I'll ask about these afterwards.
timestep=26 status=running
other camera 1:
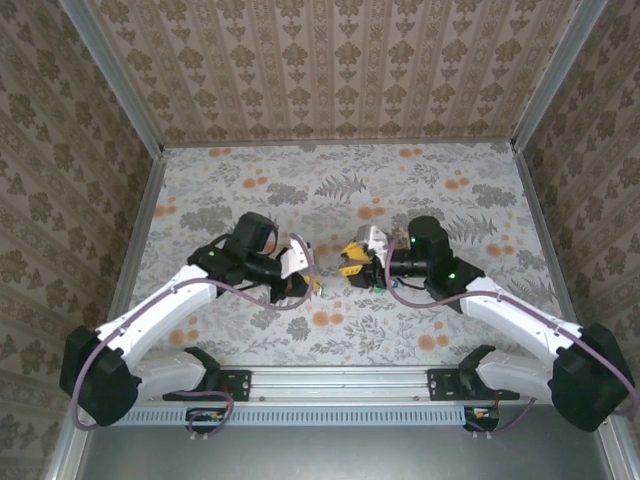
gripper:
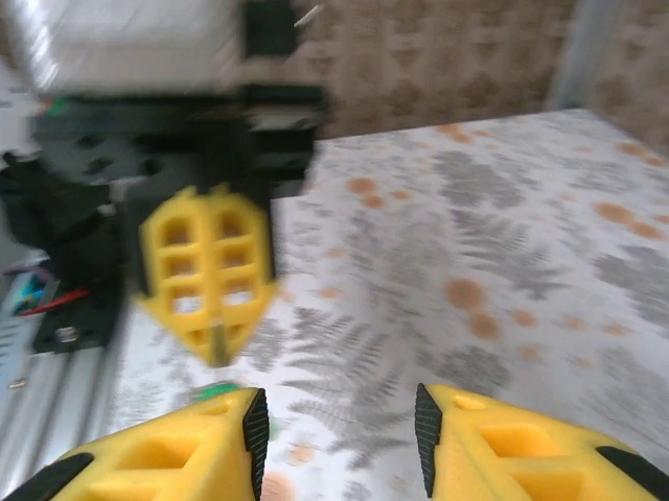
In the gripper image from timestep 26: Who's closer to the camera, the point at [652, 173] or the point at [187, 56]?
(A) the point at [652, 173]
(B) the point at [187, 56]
B
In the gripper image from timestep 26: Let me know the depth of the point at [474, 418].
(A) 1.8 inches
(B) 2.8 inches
B
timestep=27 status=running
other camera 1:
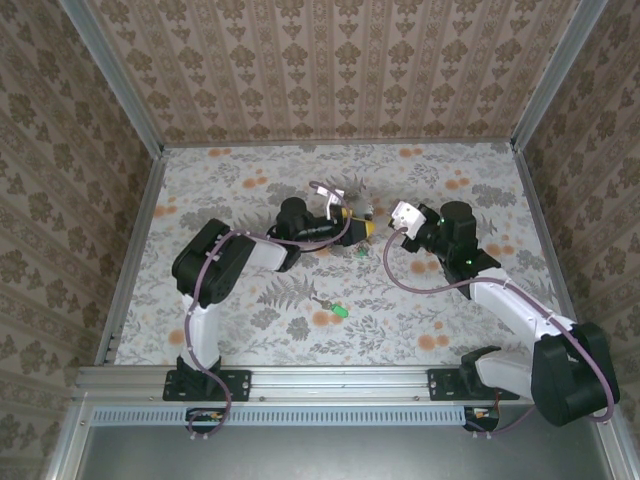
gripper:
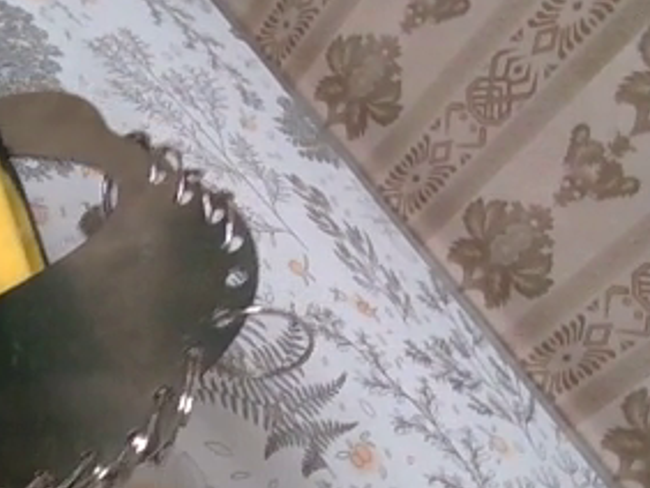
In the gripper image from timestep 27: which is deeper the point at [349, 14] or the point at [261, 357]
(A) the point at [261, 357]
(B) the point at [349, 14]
B
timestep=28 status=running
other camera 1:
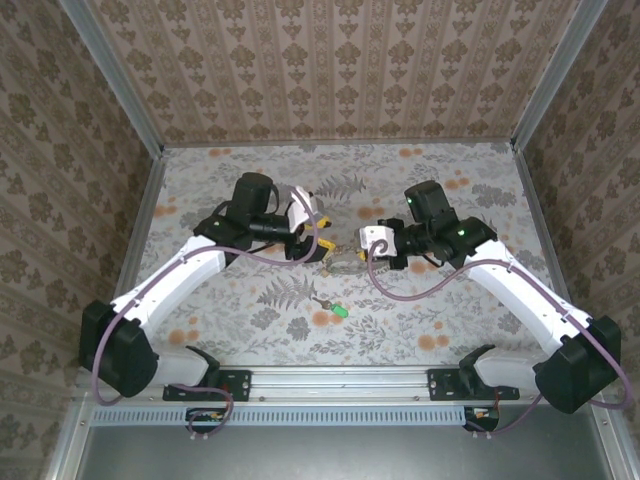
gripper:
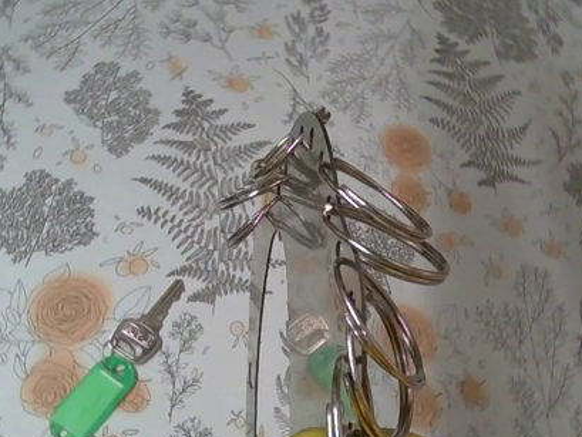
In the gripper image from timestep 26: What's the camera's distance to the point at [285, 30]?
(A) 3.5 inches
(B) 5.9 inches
A
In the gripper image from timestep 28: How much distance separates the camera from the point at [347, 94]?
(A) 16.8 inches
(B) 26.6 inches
A
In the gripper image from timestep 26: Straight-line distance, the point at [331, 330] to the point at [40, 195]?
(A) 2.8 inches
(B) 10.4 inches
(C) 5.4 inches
B
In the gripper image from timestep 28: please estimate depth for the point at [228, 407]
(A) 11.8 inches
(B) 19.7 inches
A
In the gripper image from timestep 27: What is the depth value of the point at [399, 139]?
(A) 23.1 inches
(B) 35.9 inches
A
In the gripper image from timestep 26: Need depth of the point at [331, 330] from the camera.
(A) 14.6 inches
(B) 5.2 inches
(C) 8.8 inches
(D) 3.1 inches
A
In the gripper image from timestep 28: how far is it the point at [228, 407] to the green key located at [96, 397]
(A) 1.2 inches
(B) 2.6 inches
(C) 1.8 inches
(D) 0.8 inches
B
